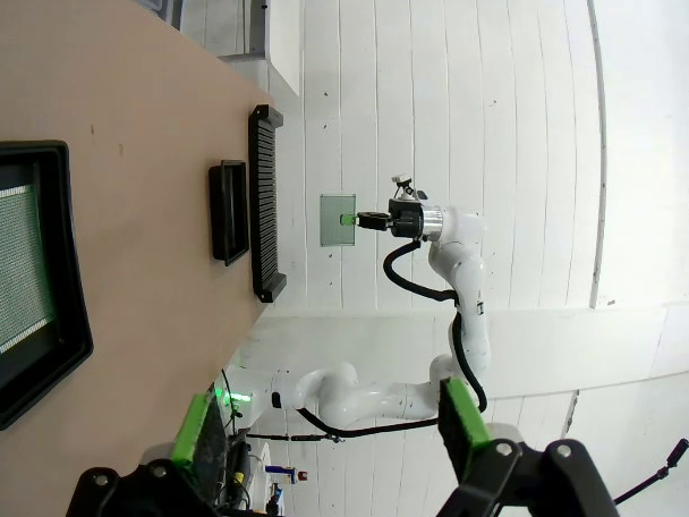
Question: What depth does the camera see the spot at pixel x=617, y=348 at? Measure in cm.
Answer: The camera is separated from the spot at pixel x=617, y=348 by 212.4 cm.

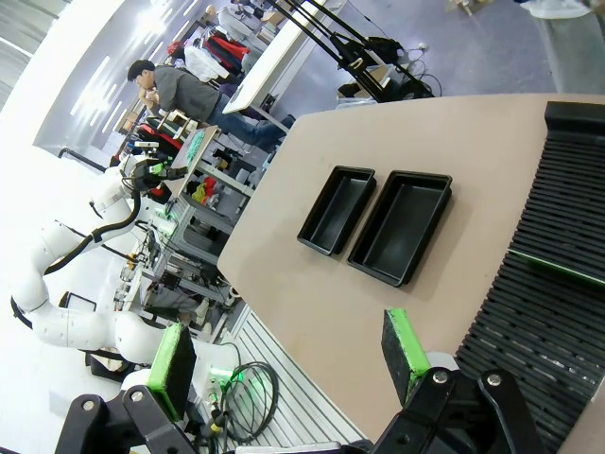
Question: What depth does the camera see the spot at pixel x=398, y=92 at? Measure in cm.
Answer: The camera is separated from the spot at pixel x=398, y=92 by 207.4 cm.

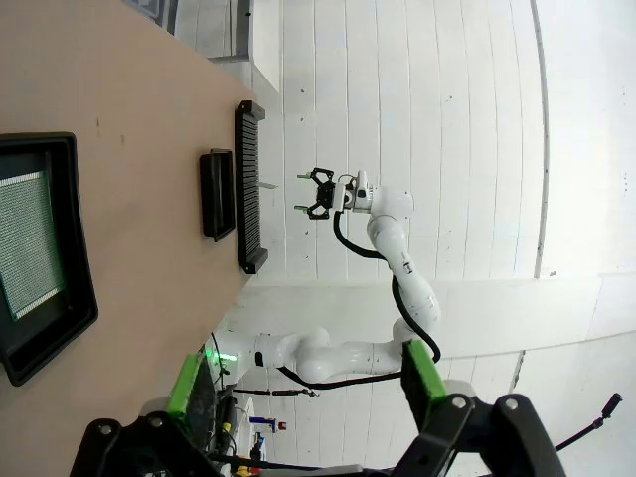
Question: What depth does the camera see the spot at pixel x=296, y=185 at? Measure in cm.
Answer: The camera is separated from the spot at pixel x=296, y=185 by 207.6 cm.

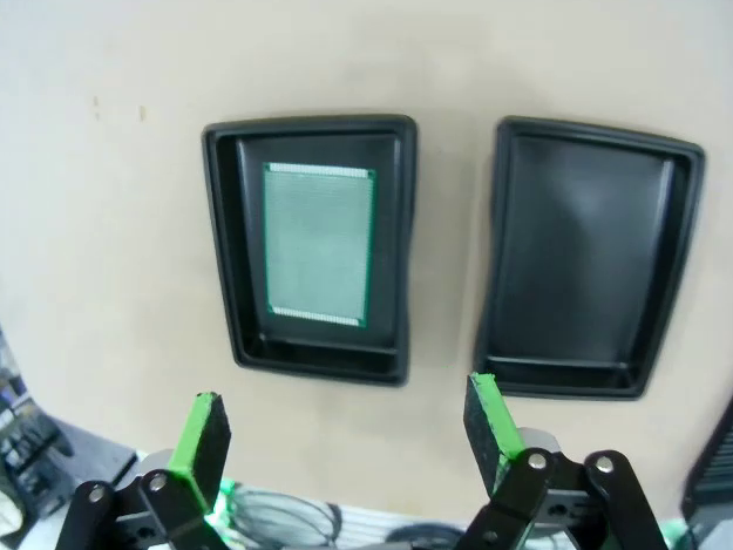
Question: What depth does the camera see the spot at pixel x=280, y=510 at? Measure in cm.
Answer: The camera is separated from the spot at pixel x=280, y=510 by 67.9 cm.

